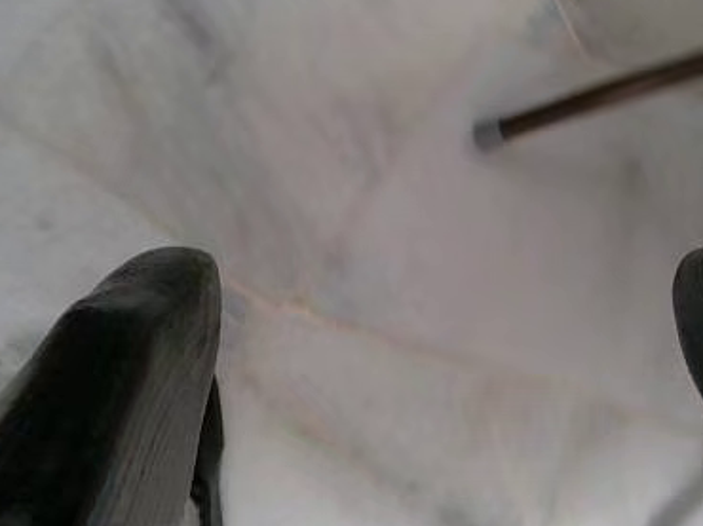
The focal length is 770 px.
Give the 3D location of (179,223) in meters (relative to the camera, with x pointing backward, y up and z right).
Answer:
(-0.690, 0.036, -0.155)

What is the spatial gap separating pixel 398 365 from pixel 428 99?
246 millimetres

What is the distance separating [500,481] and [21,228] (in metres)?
0.488

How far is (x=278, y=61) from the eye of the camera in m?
0.699

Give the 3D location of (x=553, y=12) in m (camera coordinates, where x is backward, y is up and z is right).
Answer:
(-0.729, 0.241, 0.195)

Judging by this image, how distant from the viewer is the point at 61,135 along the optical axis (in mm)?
682

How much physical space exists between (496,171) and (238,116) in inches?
9.61

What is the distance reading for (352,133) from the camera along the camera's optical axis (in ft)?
2.307

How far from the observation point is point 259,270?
0.696m

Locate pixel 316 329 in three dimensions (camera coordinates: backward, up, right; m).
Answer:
(-0.700, -0.060, -0.032)

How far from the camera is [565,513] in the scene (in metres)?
0.721

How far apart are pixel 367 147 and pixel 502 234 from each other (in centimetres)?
14.8

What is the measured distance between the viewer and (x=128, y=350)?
69 millimetres

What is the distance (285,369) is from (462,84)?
30.9cm

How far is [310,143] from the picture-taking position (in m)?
0.700

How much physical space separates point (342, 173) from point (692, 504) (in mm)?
445

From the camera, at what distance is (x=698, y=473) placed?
730 mm

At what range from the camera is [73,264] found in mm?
681
